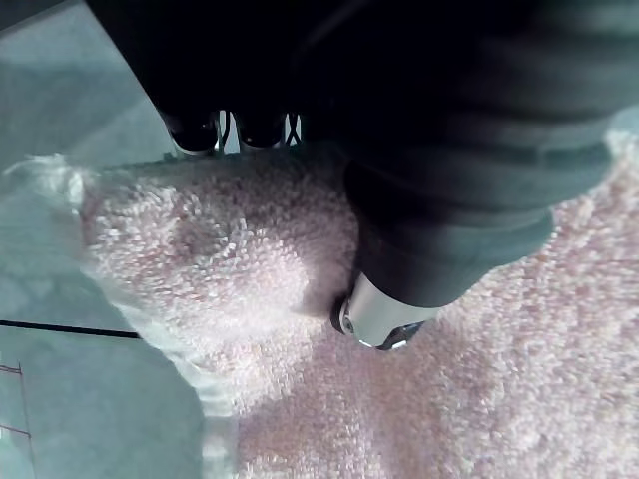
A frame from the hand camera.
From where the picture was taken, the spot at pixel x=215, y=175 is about one hundred two millimetres away.
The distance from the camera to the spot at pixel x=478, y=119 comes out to fifty-six millimetres.
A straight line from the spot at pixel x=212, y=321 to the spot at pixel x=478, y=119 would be one hundred seven millimetres long.
